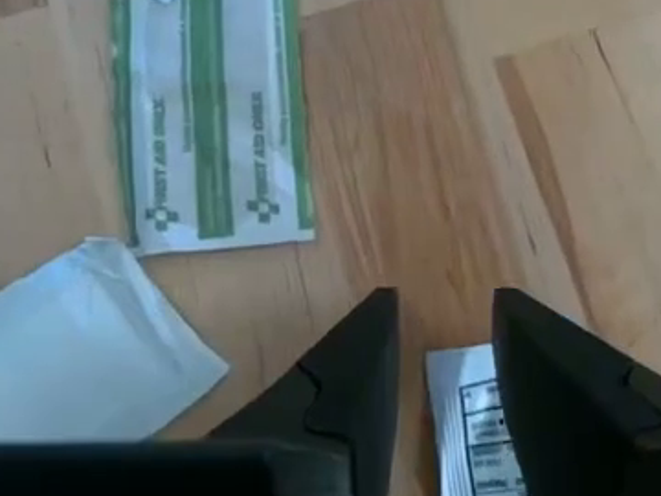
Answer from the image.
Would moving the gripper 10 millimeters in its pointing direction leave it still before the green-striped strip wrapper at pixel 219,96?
Yes
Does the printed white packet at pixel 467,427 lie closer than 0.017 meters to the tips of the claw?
No
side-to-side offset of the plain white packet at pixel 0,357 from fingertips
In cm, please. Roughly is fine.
Left by 9 centimeters
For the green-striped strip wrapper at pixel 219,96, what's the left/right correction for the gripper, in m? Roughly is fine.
Left by 0.05 meters
